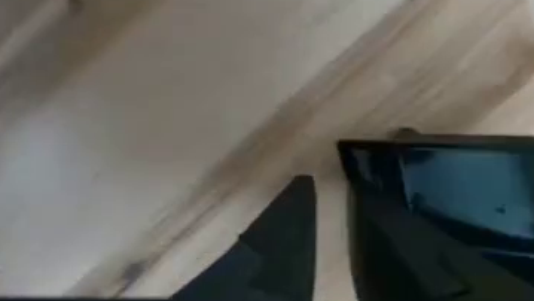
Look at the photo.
range to the small square plate @ <515, 204> from gripper tips ... 3.7 cm
